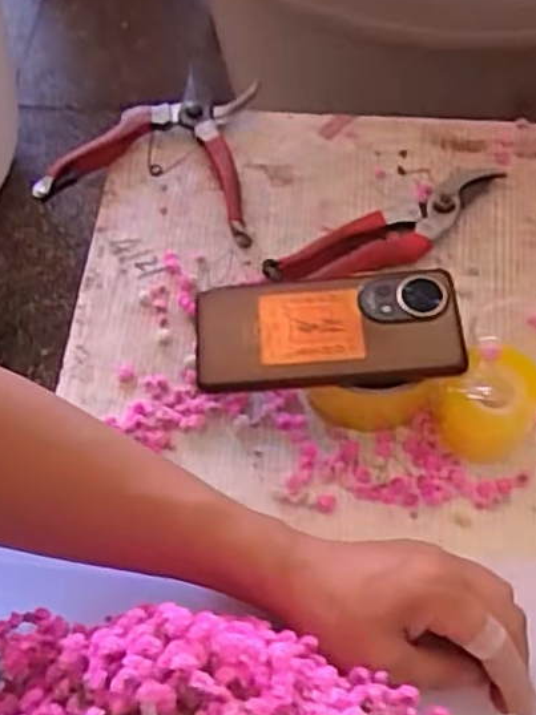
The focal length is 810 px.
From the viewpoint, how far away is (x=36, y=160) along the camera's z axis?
1.54 metres

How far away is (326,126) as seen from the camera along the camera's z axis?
0.66m

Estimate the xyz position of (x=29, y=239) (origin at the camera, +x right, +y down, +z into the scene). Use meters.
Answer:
(-0.420, -0.207, 1.430)

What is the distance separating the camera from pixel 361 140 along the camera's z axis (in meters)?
0.65

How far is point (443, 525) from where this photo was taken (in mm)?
491

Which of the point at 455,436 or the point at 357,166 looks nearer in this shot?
the point at 455,436

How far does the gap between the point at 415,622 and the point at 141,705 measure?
0.459 feet

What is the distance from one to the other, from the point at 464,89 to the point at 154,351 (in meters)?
0.47

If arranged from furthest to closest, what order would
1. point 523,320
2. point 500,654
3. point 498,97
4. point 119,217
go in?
point 498,97
point 119,217
point 523,320
point 500,654

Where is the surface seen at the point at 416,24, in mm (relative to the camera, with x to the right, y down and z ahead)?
(139, -311, 762)

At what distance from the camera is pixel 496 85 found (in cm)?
81.2

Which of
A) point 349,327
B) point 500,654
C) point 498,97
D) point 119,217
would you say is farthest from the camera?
point 498,97

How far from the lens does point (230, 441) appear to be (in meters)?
0.52

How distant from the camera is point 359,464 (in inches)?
19.89

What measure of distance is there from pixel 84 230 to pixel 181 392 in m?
0.99

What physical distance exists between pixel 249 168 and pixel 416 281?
19.9 centimetres

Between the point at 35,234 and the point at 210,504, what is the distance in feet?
3.66

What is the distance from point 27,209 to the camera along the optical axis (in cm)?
144.2

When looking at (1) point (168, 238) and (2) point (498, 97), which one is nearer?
(1) point (168, 238)

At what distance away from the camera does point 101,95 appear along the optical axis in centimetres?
163.2

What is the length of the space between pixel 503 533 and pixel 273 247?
0.26 metres

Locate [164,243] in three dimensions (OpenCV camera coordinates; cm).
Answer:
(-7.8, -8.6, 61.2)
